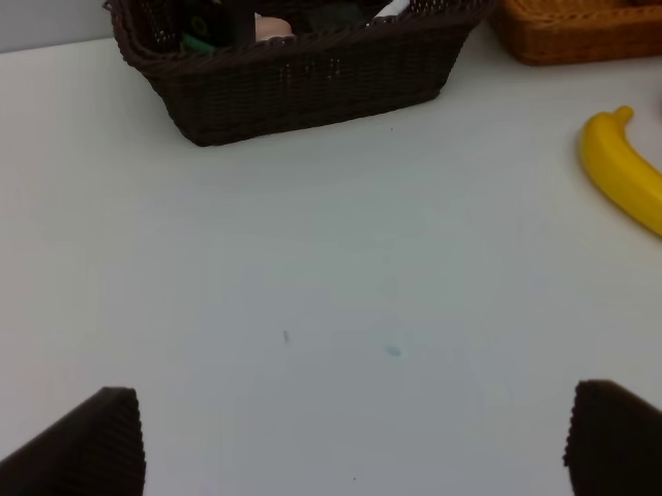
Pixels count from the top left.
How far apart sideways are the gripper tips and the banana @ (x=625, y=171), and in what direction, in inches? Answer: Right 7.7 in
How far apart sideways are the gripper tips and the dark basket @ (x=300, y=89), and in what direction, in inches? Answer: Left 1.1 in
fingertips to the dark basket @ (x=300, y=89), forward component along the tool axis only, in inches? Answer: About 14.8 in
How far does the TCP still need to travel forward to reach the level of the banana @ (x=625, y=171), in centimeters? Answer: About 31.6 cm
